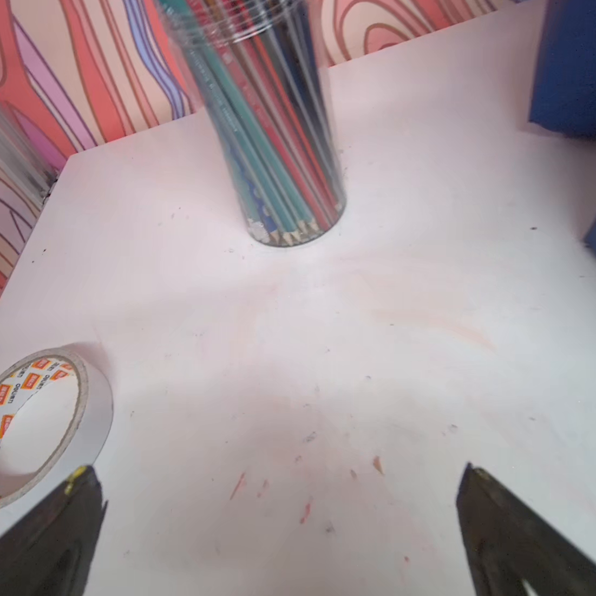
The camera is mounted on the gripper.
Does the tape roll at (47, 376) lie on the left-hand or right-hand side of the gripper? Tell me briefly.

The tape roll? left.

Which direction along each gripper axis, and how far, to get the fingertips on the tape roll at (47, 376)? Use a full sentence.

Move the gripper 15.9 cm left, 8.2 cm down and 13.7 cm forward.

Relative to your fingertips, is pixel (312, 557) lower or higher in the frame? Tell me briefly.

In the frame, pixel (312, 557) appears lower than the fingertips.

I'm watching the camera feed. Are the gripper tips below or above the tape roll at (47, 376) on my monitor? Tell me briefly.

In the camera image, the gripper tips are below the tape roll at (47, 376).

